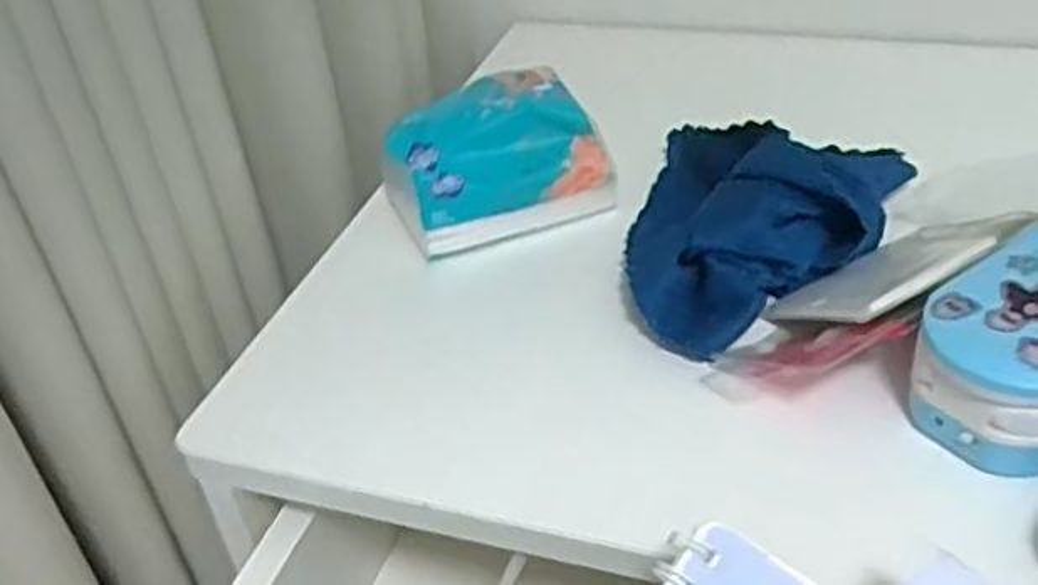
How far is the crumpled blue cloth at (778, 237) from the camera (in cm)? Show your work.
Endpoints: (626, 237), (883, 236)
Real span ≈ 13.4 cm
Span in pixels = √((883 - 626)² + (237 - 236)²) = 257 px
Focal length ≈ 1030 px
Depth = focal length × real span / span in pixels = 1030 × 13.4 / 257 = 53.7 cm
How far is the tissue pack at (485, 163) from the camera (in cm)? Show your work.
Endpoints: (385, 191), (598, 132)
Real span ≈ 12.9 cm
Span in pixels = √((598 - 385)² + (191 - 132)²) = 221 px
Depth = focal length × real span / span in pixels = 1030 × 12.9 / 221 = 60.1 cm
